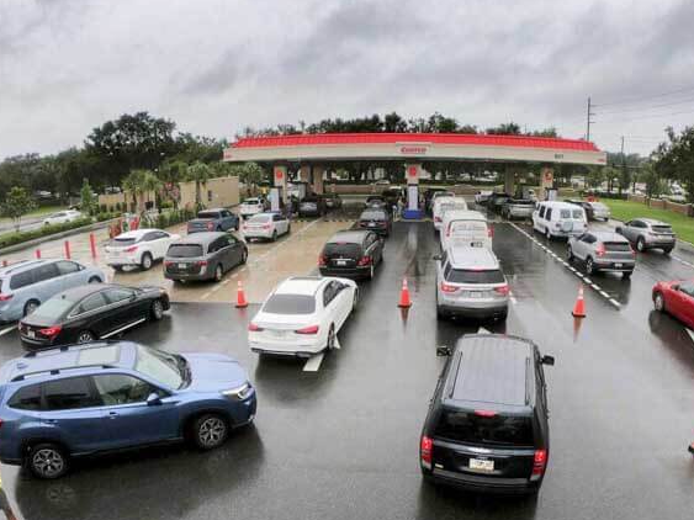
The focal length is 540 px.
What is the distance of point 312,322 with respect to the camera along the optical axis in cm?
1138

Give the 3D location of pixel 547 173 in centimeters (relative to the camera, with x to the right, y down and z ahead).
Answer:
(1550, -671, 4087)

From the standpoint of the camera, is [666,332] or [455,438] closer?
[455,438]

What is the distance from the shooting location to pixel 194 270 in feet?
60.6

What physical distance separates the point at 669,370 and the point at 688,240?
65.7ft

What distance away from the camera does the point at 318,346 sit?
1148cm

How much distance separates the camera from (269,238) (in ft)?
90.5

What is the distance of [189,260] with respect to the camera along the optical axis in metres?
18.5

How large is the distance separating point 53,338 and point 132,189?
31.1 m

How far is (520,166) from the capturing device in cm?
5006

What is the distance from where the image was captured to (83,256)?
83.4ft

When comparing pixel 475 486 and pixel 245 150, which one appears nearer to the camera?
pixel 475 486

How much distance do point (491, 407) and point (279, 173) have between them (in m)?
35.9

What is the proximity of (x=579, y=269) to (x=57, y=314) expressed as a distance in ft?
57.0

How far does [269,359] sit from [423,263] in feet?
37.3

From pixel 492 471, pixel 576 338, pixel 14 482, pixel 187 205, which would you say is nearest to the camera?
pixel 492 471

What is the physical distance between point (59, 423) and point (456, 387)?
5.48 meters

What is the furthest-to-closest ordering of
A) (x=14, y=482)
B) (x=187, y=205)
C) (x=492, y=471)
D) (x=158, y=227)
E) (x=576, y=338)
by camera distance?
(x=187, y=205) → (x=158, y=227) → (x=576, y=338) → (x=14, y=482) → (x=492, y=471)

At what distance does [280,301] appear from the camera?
39.1 feet

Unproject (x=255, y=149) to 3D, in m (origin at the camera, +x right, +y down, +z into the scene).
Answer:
(-6.19, -7.56, 37.28)

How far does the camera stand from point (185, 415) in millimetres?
8206

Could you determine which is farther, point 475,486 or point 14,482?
point 14,482

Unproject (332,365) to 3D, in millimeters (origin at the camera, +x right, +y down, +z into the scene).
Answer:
(-302, 2231, 11550)
